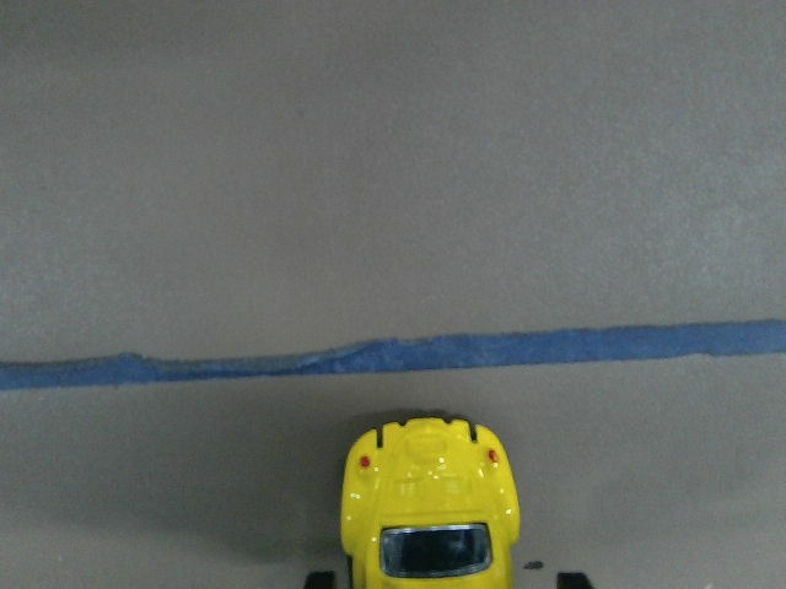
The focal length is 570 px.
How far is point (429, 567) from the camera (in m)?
0.133
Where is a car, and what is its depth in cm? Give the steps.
Pixel: (430, 497)
Opposite edges: (342, 503), (517, 503)
Span in pixels = 517 - 342 = 175 px
Actual span ~ 4.4 cm
Depth = focal length * actual span / span in pixels = 570 * 4.4 / 175 = 14.3 cm
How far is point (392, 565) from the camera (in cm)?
13.4
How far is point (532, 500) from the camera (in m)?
0.169
